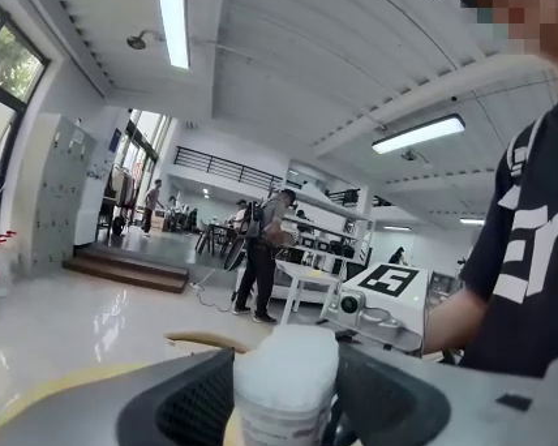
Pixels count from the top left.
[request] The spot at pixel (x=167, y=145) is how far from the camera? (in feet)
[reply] It's roughly 14.3 feet from the lens.
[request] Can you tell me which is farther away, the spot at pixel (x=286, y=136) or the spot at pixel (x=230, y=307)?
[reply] Probably the spot at pixel (x=286, y=136).
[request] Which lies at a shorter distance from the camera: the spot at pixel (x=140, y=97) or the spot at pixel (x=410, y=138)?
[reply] The spot at pixel (x=410, y=138) is nearer the lens.
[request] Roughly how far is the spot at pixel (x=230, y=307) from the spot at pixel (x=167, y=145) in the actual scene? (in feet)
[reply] The distance is about 13.5 feet.
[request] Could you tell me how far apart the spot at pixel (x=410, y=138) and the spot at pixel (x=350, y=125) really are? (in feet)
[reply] Estimated: 3.2 feet.
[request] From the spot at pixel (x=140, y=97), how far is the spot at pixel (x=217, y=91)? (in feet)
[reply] The distance is about 4.7 feet.
